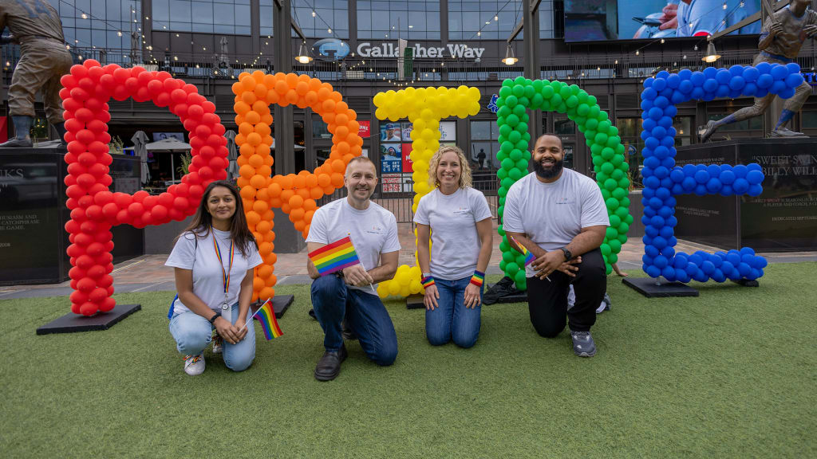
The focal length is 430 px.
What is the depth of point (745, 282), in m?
4.527
